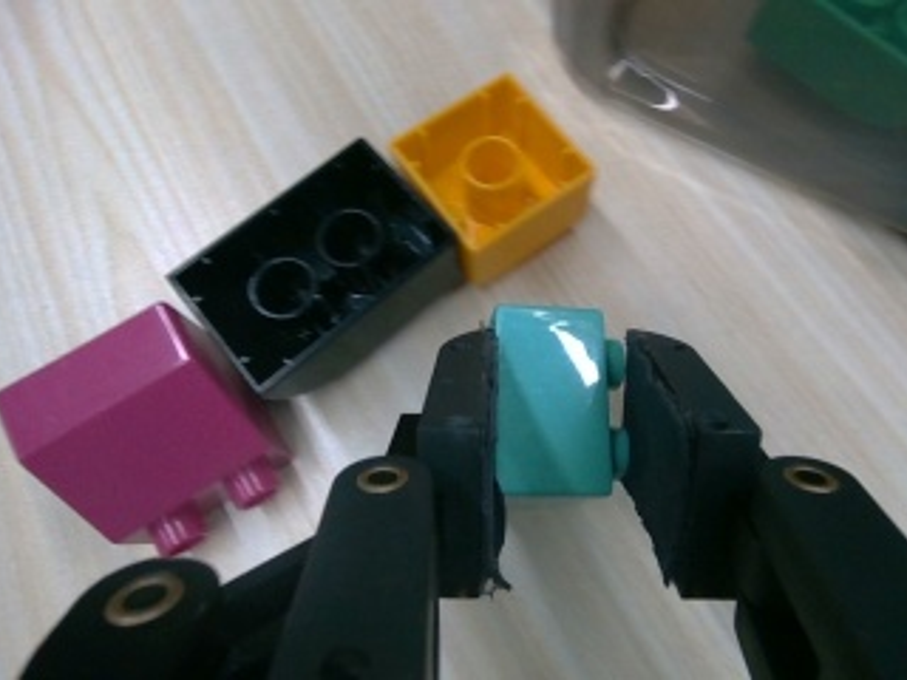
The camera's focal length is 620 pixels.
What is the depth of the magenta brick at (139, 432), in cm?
11.5
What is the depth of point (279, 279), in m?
0.12
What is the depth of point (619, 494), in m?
0.13
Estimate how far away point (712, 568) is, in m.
0.08
